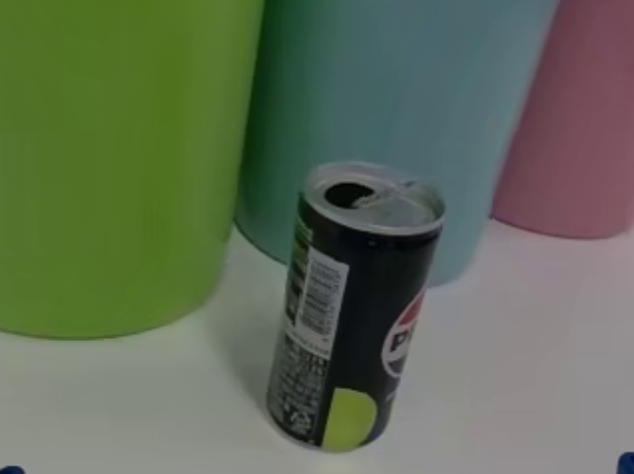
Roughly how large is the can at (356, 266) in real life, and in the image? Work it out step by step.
Physical span ~ 11.1 cm
Endpoints: (309, 445), (382, 168)
Apparent span = sqrt((382 - 309)**2 + (445 - 168)**2) = 286 px
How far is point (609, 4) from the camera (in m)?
0.435
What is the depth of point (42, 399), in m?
0.309
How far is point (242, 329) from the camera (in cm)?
37.3
